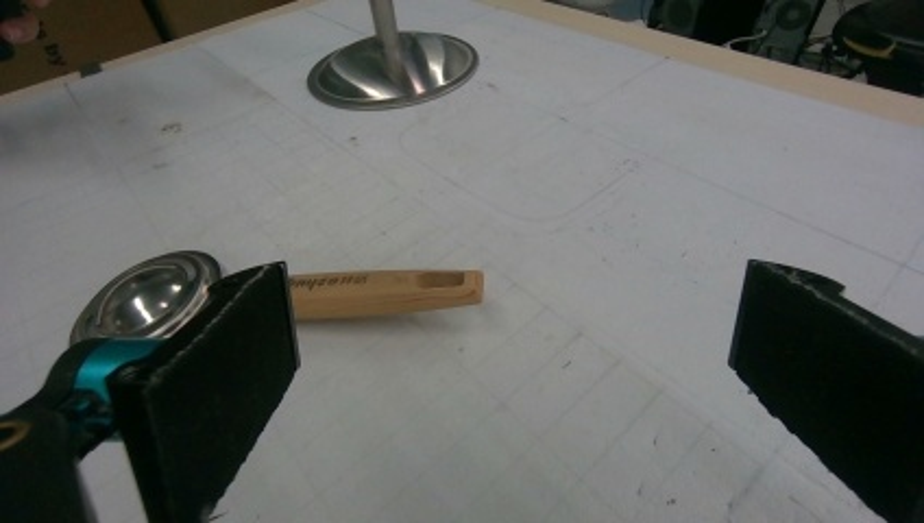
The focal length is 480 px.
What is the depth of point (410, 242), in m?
0.253
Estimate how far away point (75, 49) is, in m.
1.472
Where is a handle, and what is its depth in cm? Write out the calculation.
Position in the image: (332, 295)
Edges: (386, 270), (387, 312)
Size in the image = √((387 - 386)² + (312 - 270)²) = 42 px
True size ≈ 1.8 cm
Depth = focal length × true size / size in the image = 480 × 1.8 / 42 = 20.6 cm
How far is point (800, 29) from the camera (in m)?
1.352
